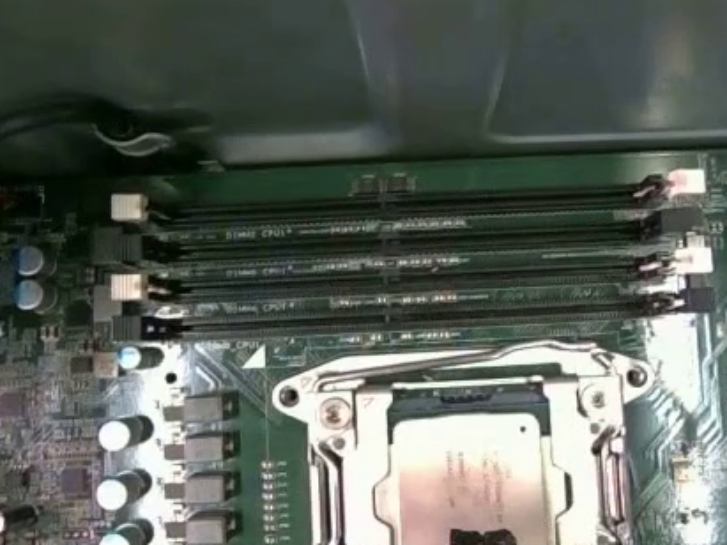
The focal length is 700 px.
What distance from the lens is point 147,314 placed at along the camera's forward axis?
0.189 meters

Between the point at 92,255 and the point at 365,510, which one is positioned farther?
the point at 92,255

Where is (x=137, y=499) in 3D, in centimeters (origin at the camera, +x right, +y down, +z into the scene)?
(-6.0, 6.1, 19.2)

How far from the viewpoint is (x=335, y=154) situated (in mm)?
195

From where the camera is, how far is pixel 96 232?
198 mm

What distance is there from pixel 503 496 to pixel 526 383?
1.17 inches

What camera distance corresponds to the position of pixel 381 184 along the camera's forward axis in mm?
196

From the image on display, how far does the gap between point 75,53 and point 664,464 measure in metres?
0.169

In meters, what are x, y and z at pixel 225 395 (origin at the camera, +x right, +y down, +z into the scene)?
(-0.036, 0.033, 0.191)

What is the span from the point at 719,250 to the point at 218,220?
0.139 metres

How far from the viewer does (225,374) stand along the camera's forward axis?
194mm

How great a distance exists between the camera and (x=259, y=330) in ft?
0.637

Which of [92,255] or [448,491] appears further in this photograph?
[92,255]

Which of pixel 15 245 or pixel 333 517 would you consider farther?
pixel 15 245

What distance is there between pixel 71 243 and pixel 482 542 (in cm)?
13.6

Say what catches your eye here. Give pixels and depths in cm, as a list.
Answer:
- cpu cover [464, 388]: 18.4 cm

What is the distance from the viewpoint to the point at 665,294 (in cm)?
17.7

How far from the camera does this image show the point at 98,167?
19.9 cm
